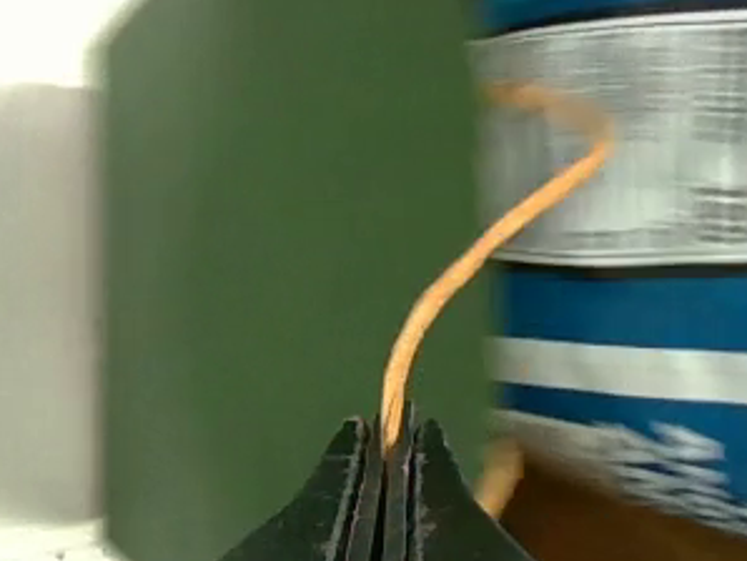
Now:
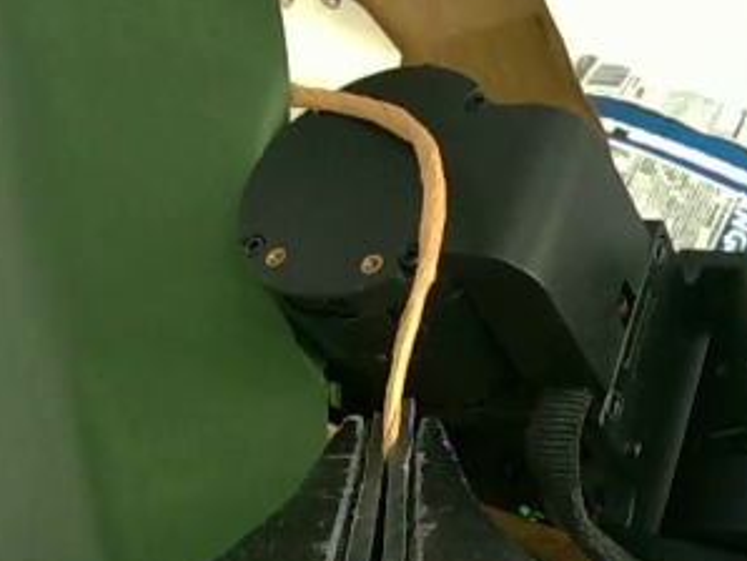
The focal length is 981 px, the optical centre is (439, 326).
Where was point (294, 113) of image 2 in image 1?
moved
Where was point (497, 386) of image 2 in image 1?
out of view
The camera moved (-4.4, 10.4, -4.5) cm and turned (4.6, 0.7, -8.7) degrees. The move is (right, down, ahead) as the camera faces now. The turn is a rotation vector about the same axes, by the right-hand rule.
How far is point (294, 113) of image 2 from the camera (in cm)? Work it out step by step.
In image 1: it moved, so can't triangulate
Estimated depth ≈ 19.8 cm
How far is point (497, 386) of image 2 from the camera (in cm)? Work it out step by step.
In image 1: out of view, so can't triangulate
Estimated depth ≈ 19.9 cm
